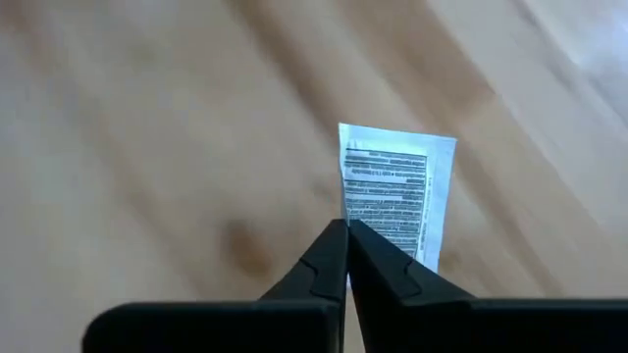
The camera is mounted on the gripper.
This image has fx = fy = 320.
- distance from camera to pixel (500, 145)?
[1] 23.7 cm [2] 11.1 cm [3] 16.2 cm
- 3
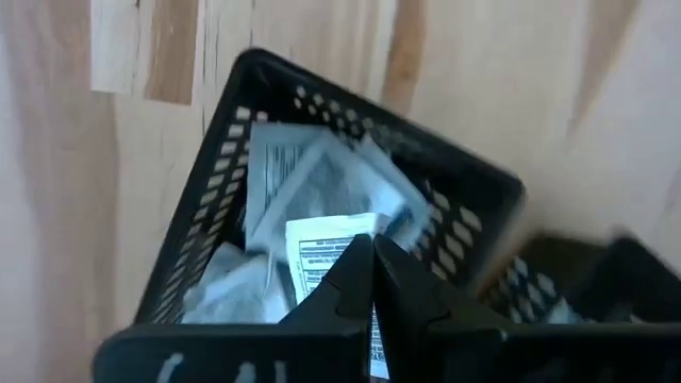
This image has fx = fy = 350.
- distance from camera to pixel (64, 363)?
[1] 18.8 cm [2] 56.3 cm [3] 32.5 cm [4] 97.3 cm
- 1
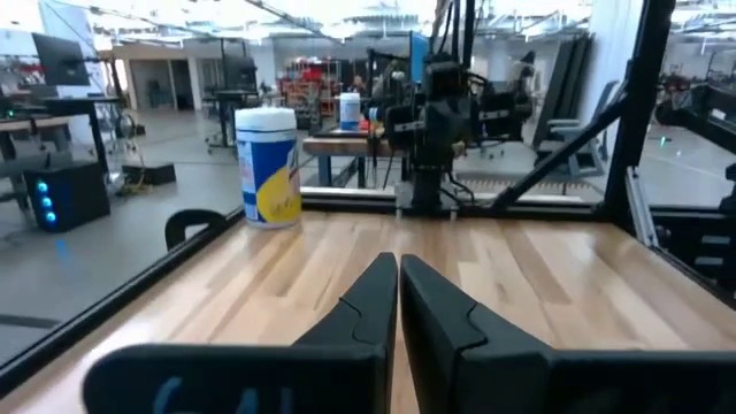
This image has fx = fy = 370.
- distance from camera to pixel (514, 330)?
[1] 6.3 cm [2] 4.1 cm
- 1
